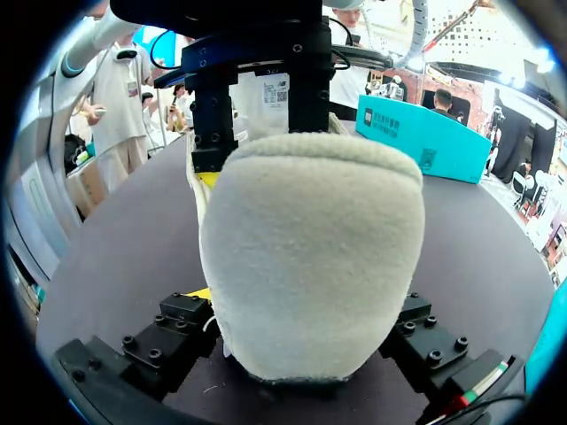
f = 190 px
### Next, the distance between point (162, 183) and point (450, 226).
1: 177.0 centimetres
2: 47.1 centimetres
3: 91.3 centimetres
2

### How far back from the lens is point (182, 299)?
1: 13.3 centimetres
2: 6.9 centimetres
2

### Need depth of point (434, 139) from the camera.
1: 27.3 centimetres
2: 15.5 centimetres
1

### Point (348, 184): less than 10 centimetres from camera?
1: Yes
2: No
1

